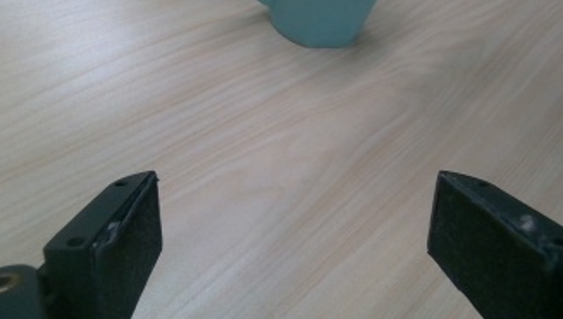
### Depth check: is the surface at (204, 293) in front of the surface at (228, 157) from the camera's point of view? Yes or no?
Yes.

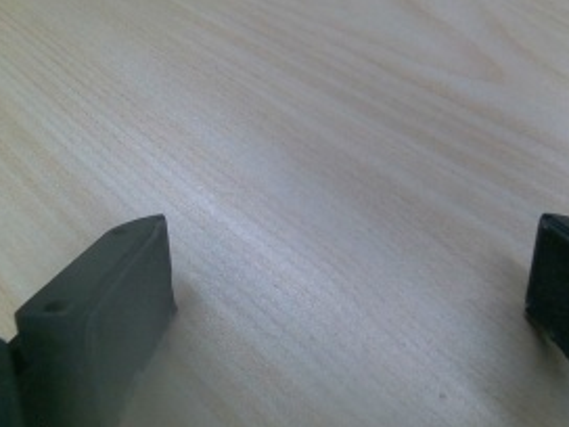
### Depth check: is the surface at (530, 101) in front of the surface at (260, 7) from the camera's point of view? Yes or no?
Yes.

